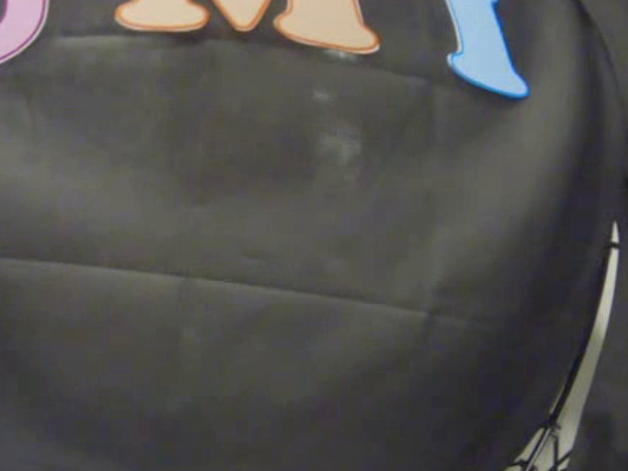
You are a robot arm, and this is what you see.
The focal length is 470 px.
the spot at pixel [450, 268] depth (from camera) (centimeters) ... 68.9
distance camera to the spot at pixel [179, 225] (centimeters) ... 60.2
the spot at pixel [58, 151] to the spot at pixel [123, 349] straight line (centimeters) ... 32.9
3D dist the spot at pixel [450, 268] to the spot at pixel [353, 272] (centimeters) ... 15.4
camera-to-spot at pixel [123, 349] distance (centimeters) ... 59.1
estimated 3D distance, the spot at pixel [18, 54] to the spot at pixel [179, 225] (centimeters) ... 37.3
